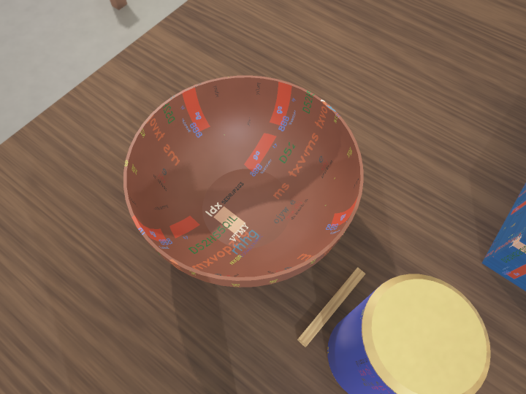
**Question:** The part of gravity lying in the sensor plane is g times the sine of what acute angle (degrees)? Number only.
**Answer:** 27

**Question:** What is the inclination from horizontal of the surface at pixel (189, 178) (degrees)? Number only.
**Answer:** 37

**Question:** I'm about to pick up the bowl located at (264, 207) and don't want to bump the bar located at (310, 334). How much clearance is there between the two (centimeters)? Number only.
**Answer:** 4

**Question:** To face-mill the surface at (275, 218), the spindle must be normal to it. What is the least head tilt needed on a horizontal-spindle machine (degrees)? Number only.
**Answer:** 90

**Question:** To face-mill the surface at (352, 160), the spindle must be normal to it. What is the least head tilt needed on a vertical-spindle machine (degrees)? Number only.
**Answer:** 86

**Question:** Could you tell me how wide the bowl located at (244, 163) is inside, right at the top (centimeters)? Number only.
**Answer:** 18

